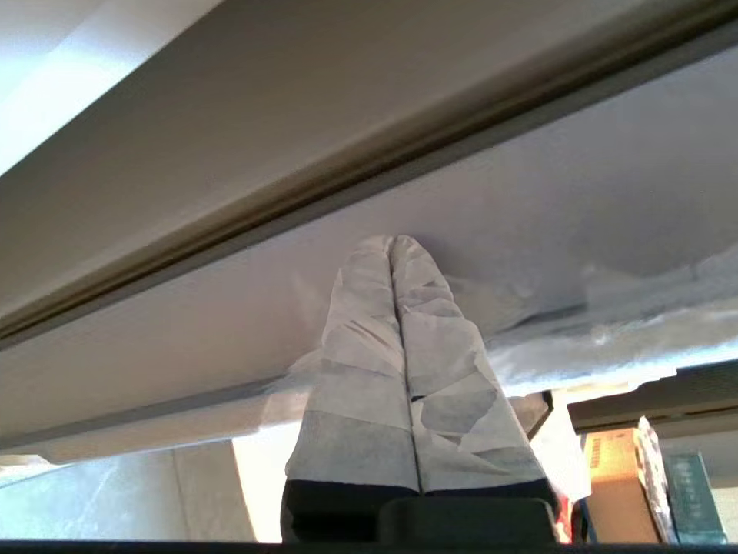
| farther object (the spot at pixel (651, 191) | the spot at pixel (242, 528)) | The spot at pixel (242, 528). |
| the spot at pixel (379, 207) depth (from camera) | 15.8 cm. |
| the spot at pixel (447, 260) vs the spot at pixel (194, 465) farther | The spot at pixel (194, 465). |
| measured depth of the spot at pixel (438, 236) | 15.4 cm. |
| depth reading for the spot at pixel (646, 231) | 13.3 cm. |
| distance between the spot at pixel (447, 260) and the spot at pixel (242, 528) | 143.1 cm. |
